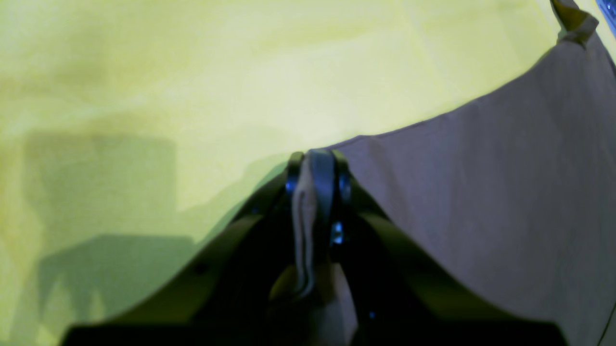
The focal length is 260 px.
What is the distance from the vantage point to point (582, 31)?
243 millimetres

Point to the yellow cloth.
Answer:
(192,71)

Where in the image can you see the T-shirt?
[506, 191]
